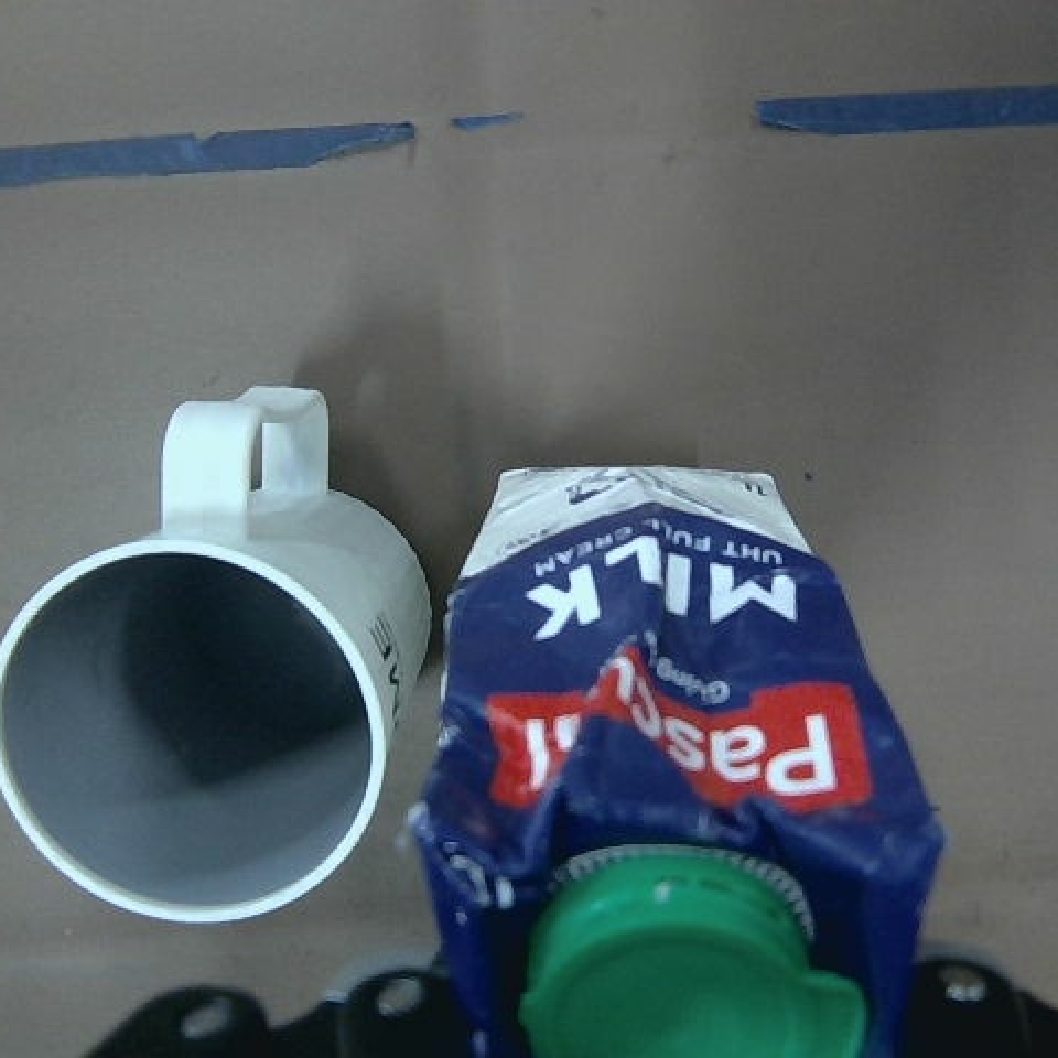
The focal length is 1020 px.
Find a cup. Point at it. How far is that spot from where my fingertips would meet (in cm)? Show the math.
Where the fingertips would meet: at (653, 900), depth ≈ 16.0 cm
Cup: at (199, 693), depth ≈ 27.9 cm
Ahead = object depth - fingertip depth = 27.9 - 16.0 = 11.9 cm
Right of the fingertips ≈ -11.5 cm
Down from the fingertips ≈ -1.4 cm
Total distance = sqrt(ahead^2 + right^2 + down^2) = sqrt(11.9^2 + (-11.5)^2 + (-1.4)^2) = 16.6 cm
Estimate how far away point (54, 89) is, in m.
0.263
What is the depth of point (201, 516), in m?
0.207
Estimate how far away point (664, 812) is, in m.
0.110
